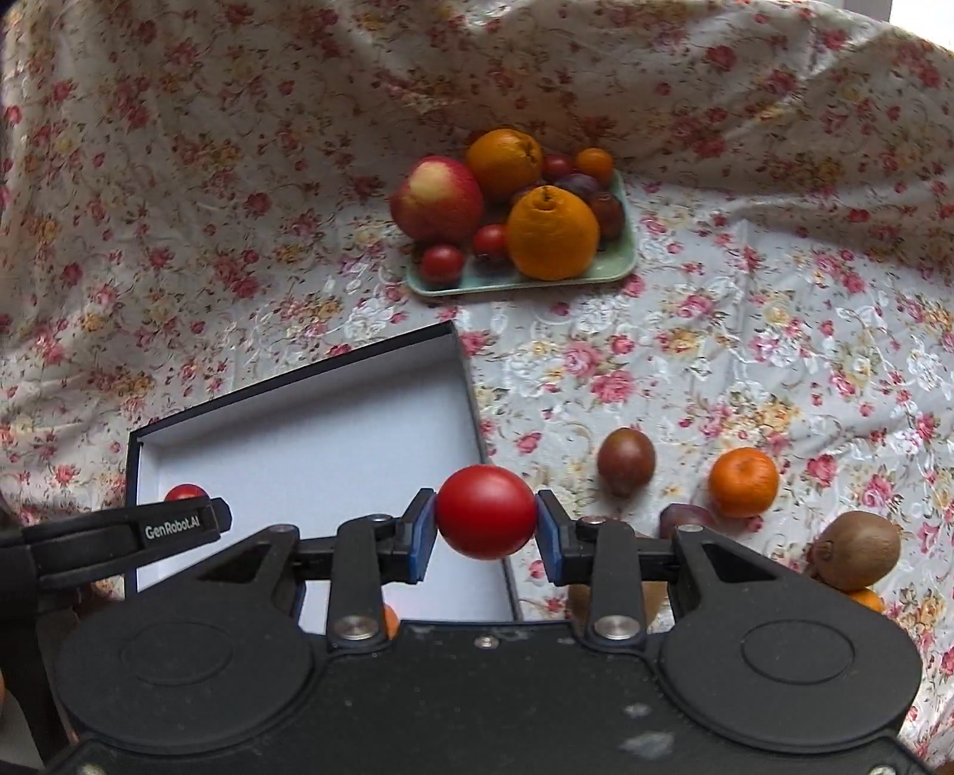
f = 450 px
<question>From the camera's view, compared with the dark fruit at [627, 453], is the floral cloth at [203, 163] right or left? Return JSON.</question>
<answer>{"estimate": "left"}</answer>
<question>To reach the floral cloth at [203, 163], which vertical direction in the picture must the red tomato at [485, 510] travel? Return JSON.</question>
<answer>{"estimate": "up"}</answer>
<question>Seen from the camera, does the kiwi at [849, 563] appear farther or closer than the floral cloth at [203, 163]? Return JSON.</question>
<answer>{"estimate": "closer"}</answer>
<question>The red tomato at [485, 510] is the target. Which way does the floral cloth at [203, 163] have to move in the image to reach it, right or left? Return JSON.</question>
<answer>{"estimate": "right"}</answer>
